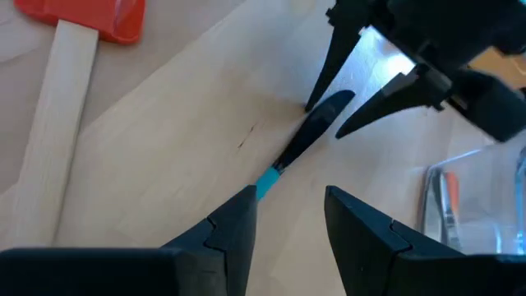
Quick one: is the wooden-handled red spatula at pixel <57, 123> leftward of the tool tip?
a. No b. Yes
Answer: b. Yes
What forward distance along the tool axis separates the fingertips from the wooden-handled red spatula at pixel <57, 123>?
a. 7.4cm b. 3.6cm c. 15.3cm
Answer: b. 3.6cm
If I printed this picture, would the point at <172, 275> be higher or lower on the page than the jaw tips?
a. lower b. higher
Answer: a. lower
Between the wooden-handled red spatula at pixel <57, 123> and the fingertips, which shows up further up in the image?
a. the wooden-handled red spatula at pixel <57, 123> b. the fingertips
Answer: a. the wooden-handled red spatula at pixel <57, 123>
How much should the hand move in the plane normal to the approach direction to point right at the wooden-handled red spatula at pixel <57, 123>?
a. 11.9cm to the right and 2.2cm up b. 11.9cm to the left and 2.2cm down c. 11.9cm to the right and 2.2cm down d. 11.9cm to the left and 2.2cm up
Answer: d. 11.9cm to the left and 2.2cm up
